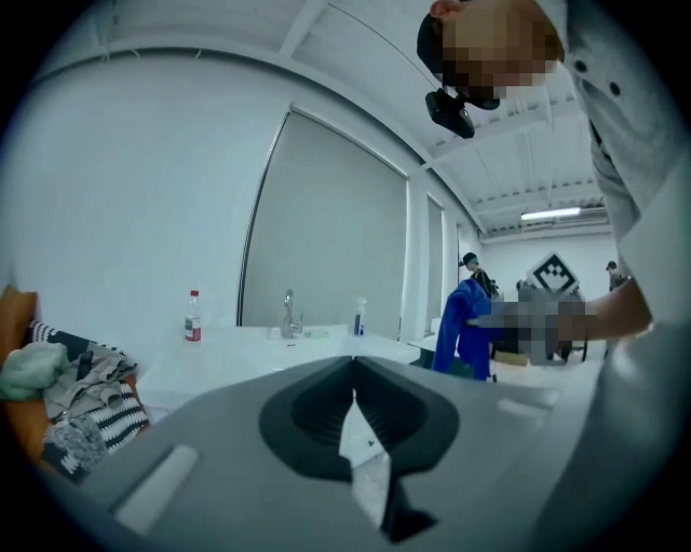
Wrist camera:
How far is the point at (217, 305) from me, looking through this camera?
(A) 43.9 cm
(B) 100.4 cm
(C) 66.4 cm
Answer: C
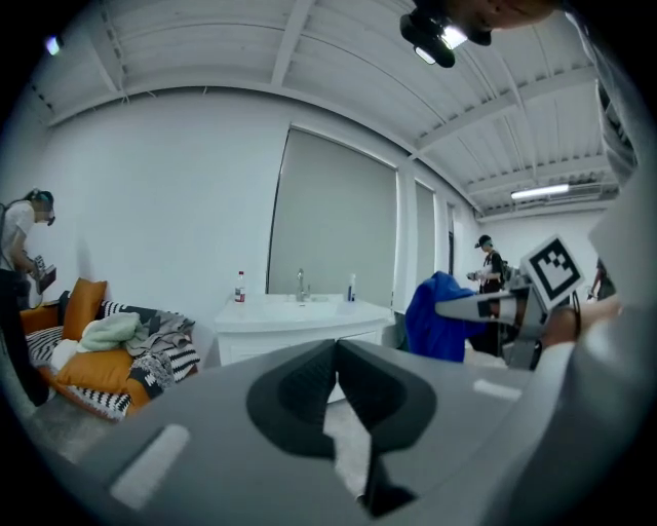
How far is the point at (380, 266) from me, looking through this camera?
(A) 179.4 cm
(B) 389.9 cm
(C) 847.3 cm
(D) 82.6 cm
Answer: A
